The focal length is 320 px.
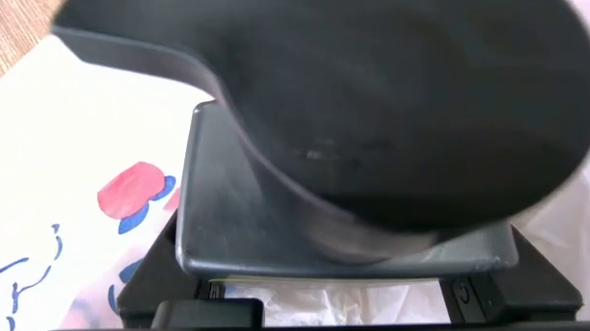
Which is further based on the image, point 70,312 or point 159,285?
point 70,312

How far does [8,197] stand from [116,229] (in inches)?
1.40

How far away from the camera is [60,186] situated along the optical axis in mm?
108

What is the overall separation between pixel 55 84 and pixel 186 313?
0.086 m

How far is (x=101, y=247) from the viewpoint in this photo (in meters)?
0.124

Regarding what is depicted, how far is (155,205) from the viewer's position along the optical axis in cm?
13.3

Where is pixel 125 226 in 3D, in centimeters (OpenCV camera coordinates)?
(-6.9, 2.5, 12.8)

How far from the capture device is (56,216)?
110mm

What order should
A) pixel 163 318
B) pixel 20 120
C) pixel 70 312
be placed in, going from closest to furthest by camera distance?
pixel 163 318 < pixel 20 120 < pixel 70 312

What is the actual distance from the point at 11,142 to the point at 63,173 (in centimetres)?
1.7

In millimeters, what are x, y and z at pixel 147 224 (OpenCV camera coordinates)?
(-63, 25, 134)

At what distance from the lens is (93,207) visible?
117mm

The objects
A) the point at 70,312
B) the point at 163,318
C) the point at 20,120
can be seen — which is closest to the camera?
the point at 163,318

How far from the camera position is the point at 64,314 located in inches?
4.78

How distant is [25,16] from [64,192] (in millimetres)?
188

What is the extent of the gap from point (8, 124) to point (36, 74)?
0.058 feet

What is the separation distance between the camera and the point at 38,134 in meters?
0.100

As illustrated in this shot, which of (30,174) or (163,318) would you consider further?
(30,174)

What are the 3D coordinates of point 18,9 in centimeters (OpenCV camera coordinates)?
(-19.4, -11.0, 21.9)

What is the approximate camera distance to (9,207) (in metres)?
0.103

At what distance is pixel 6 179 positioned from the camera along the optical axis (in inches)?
3.90

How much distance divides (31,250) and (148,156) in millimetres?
50
